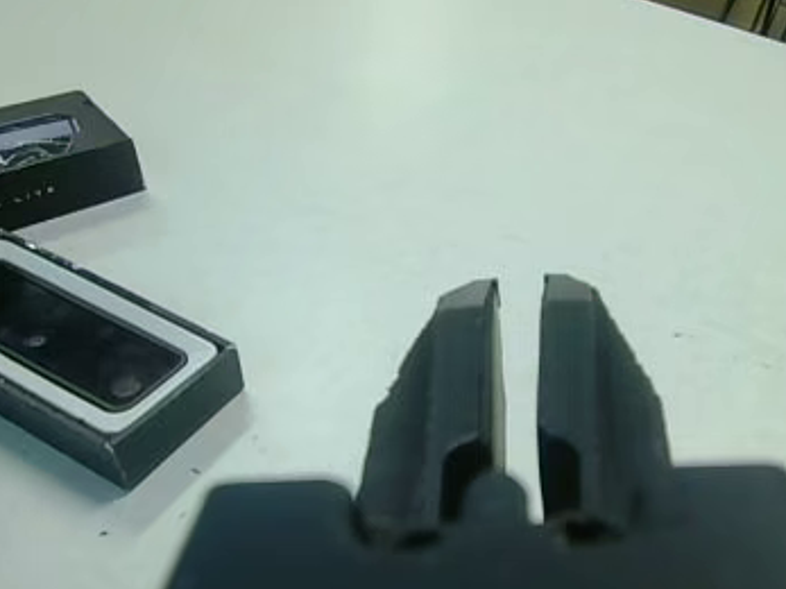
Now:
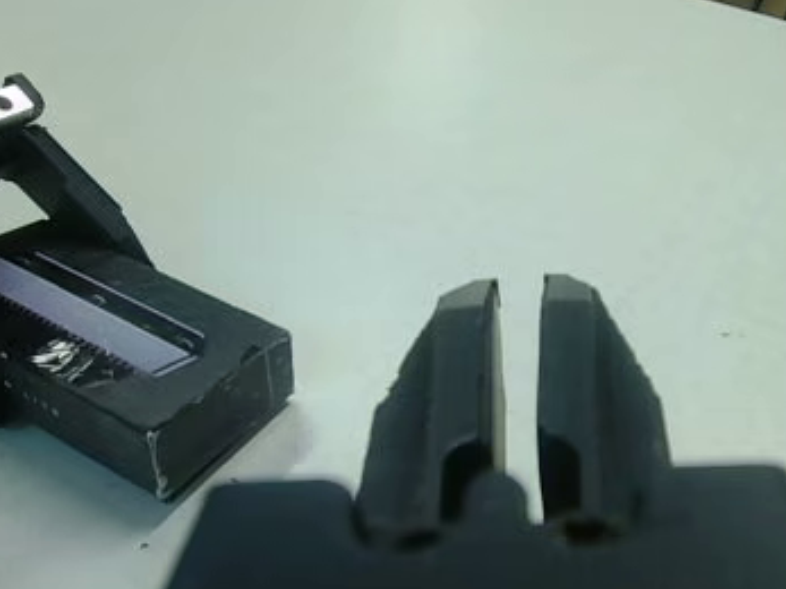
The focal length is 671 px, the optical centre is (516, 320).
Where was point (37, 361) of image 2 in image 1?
moved
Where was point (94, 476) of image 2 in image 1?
[54, 466]
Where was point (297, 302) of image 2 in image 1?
[262, 296]
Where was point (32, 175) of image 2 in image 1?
moved
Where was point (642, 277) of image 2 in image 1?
[601, 278]
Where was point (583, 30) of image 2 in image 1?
[552, 34]
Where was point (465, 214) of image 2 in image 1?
[431, 212]
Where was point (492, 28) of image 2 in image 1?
[462, 28]
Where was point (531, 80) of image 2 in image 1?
[499, 82]
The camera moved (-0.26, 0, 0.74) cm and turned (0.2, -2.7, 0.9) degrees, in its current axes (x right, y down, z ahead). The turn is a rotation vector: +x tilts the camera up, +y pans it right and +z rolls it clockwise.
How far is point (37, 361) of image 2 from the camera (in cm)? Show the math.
In image 1: it moved, so can't triangulate
Estimated depth ≈ 18.9 cm
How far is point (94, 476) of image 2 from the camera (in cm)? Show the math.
In image 1: (54, 466)
Lens distortion: small
With the camera's turn undone = (54, 466) rotated by (-0.2, 2.7, -0.9) degrees = (101, 471)
Disparity in x = 101 - 94 = 7 px, too small to triangulate
Estimated depth ≈ 19.6 cm
